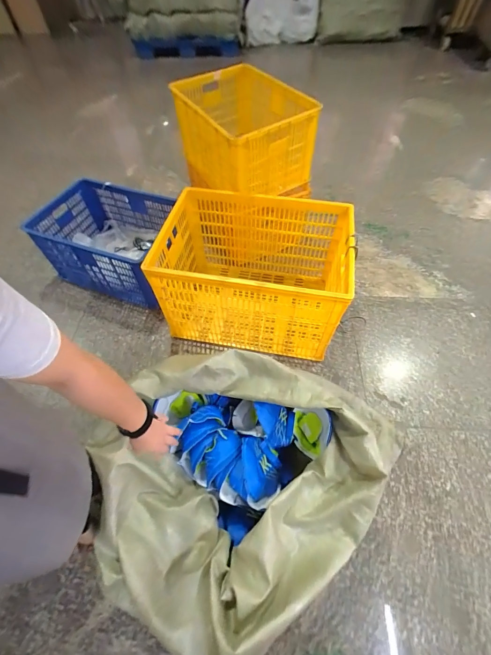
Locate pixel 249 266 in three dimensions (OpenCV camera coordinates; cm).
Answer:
(1.8, -30.7, 150.7)

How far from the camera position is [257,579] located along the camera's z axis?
0.67m

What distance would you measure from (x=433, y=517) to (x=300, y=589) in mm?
501

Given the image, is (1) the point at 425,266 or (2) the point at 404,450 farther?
(1) the point at 425,266

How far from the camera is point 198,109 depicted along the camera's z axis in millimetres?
1196

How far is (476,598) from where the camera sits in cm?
81.4

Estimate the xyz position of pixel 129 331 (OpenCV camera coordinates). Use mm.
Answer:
(-516, 16, 1326)

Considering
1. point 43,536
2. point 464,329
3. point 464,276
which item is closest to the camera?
point 43,536

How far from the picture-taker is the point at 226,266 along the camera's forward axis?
1.53 m

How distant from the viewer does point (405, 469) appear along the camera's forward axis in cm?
99.0

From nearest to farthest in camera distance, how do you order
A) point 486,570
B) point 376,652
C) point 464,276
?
point 376,652, point 486,570, point 464,276

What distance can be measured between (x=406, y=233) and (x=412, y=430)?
43.24 inches

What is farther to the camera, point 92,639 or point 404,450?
point 404,450

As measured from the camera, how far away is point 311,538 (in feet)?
2.51

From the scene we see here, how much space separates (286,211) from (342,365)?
66.4 centimetres

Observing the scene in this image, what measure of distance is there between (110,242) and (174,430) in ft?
4.21

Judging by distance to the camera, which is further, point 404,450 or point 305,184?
point 305,184

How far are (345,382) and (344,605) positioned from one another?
661 mm

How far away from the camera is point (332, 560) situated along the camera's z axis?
2.382 feet

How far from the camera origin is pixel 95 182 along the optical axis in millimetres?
1484

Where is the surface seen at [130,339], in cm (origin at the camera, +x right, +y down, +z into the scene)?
(-50.0, 5.4, 129.1)

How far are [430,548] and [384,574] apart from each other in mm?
159

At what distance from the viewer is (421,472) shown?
986mm
